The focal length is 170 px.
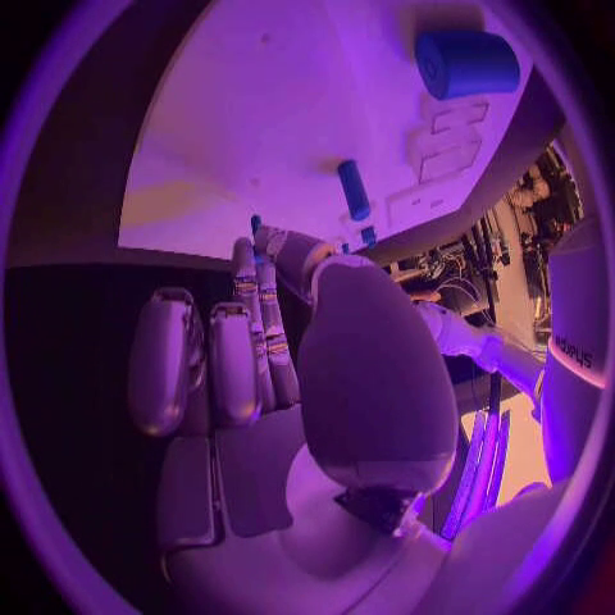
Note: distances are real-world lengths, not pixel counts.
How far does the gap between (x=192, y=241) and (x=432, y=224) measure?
472mm

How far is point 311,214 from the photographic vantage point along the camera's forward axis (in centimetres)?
20.1

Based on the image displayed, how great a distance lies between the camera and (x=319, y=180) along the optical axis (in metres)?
0.147

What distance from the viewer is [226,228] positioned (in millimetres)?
175

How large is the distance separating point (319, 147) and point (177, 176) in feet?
0.355

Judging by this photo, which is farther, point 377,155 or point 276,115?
point 377,155

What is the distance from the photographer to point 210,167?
0.098 m

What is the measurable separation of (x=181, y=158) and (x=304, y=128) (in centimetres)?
8.4

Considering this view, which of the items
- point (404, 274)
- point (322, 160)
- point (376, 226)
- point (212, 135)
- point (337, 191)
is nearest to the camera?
point (212, 135)

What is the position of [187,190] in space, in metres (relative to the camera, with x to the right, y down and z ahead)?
(-0.092, -0.074, 0.107)

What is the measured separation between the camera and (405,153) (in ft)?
0.404

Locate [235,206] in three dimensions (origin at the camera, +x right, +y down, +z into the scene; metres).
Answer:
(-0.066, -0.077, 0.148)

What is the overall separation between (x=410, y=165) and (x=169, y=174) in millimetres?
220

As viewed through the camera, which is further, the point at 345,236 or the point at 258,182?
the point at 345,236

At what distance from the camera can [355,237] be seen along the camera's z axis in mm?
297

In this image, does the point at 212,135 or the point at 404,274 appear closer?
the point at 212,135

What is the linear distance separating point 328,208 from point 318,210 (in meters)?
0.013

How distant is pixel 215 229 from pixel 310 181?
0.110 m

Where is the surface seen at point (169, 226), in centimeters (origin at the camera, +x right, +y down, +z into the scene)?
(-13.0, -6.3, 13.1)

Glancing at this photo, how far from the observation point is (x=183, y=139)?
2.75 inches

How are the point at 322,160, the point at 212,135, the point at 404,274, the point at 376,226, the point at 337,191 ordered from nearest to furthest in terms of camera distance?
the point at 212,135 → the point at 322,160 → the point at 337,191 → the point at 376,226 → the point at 404,274

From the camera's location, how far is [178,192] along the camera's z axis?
0.104 meters

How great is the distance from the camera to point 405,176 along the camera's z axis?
0.155 meters
